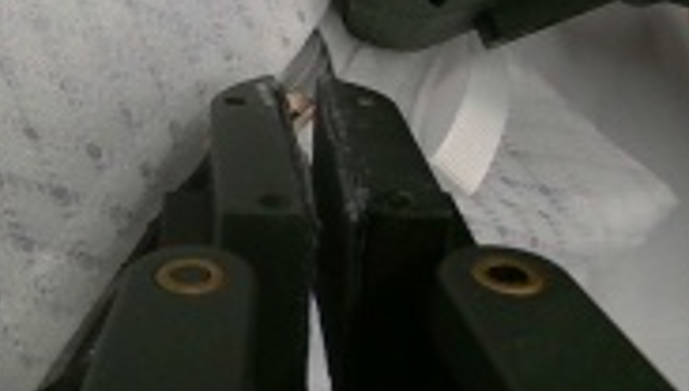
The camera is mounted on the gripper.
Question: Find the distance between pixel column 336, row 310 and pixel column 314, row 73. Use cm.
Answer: 6

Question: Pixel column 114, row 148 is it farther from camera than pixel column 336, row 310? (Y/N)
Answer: Y

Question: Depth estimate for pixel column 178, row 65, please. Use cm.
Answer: 11

